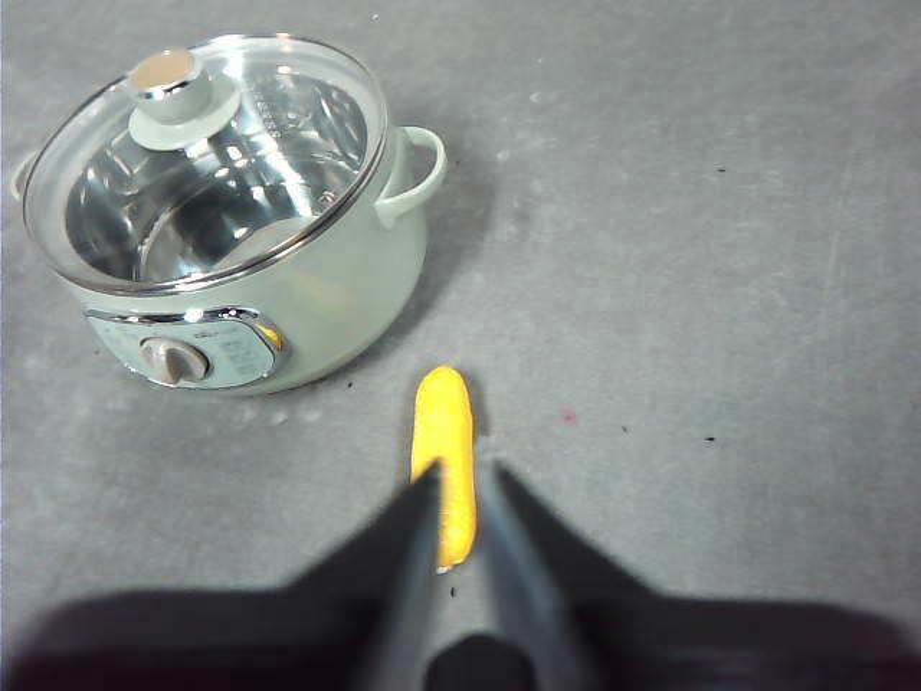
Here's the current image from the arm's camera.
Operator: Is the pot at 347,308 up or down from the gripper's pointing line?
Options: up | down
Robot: down
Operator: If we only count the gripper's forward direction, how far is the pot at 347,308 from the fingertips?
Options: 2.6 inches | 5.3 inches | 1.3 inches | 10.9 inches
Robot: 10.9 inches
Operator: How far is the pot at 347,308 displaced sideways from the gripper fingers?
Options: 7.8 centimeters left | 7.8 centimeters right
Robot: 7.8 centimeters left
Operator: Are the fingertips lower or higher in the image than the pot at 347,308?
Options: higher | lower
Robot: lower
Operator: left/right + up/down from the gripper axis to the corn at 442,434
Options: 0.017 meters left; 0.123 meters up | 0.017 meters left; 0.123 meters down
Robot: 0.017 meters left; 0.123 meters down
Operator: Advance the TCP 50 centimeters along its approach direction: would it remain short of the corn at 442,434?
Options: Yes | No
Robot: No
